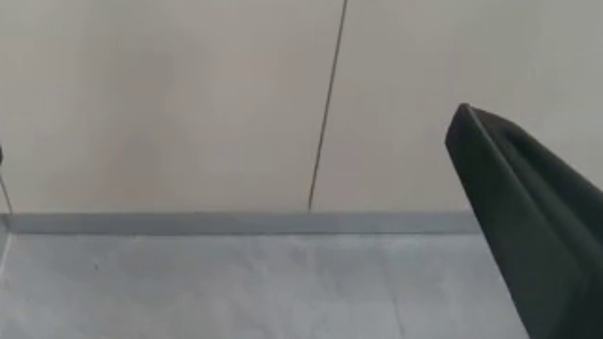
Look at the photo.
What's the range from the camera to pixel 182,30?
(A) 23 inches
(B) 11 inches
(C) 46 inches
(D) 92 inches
(A) 23 inches
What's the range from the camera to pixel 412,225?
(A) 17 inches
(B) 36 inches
(B) 36 inches
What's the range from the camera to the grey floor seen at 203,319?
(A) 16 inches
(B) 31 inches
(B) 31 inches
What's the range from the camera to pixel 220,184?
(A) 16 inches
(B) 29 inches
(B) 29 inches
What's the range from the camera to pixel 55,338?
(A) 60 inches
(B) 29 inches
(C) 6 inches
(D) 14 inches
(B) 29 inches
